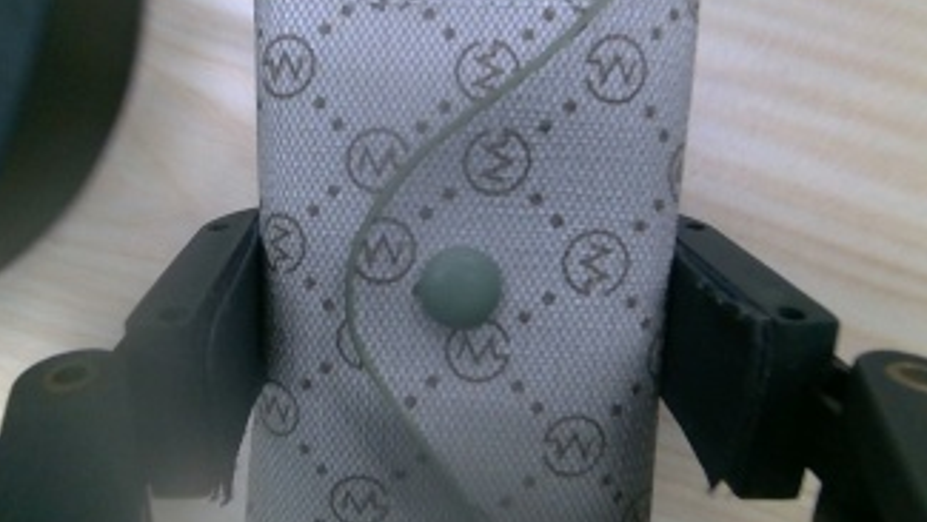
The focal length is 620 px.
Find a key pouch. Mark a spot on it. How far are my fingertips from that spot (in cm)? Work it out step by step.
Where the fingertips would meet: at (441, 249), depth ≈ 11.2 cm
Key pouch: at (474, 106), depth ≈ 7.6 cm
Ahead = object depth − fingertip depth = 7.6 − 11.2 = -3.6 cm
Right of the fingertips ≈ 0.1 cm
Down from the fingertips ≈ -2.0 cm
Total distance = √(ahead² + right² + down²) = √((-3.6)² + 0.1² + (-2.0)²) = 4.1 cm
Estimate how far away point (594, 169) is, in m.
0.076
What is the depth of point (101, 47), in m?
0.113
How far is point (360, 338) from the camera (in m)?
0.081
